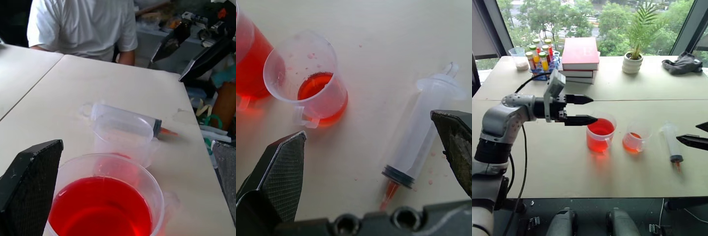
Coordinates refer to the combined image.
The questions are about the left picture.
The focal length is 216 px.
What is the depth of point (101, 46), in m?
1.001
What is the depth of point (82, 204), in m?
0.218
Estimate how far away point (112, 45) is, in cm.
104.0
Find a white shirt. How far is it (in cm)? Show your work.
Pixel: (84, 28)
Edges: (26, 32), (136, 32)
Apparent size = 136 - 26 = 110 px
True size ≈ 50.8 cm
Depth = focal length × true size / apparent size = 216 × 50.8 / 110 = 99.8 cm
